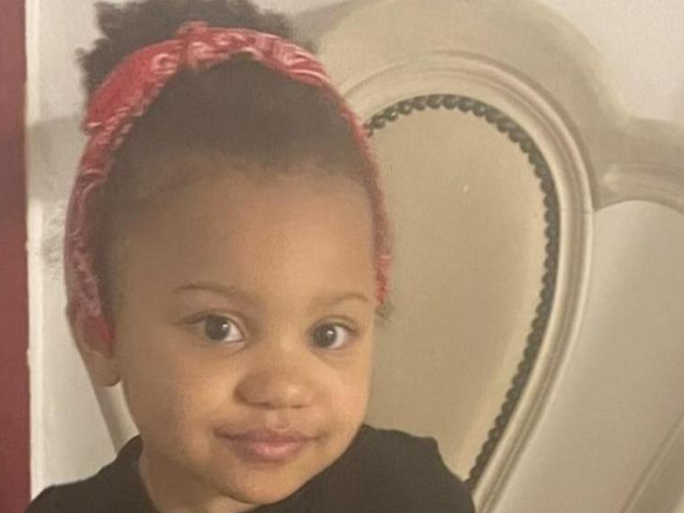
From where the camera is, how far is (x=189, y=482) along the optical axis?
0.66 m

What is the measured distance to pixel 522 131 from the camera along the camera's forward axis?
72 centimetres

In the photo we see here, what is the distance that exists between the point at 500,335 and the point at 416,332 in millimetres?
54

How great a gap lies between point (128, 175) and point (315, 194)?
0.10 metres

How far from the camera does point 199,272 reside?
61 centimetres

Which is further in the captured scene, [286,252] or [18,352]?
[18,352]

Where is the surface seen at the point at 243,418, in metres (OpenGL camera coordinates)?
(-0.05, -0.08, -0.61)

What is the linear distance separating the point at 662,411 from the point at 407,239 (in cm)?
21

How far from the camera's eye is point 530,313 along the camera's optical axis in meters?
0.75

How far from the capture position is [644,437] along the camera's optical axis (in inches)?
31.1

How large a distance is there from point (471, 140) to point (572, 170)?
2.7 inches

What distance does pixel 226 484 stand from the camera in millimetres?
637

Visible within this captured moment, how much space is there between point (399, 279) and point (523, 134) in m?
0.11

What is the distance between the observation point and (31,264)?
29.7 inches

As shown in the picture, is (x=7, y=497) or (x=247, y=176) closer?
(x=247, y=176)

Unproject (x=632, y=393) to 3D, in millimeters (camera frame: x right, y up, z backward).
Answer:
(191, -90, -796)

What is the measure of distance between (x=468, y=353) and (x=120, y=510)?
0.23 m

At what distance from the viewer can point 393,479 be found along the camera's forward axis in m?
0.69

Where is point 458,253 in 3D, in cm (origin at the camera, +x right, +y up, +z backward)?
(7, 0, -74)

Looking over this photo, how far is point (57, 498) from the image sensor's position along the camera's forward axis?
0.74 metres

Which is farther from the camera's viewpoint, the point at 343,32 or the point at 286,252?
the point at 343,32
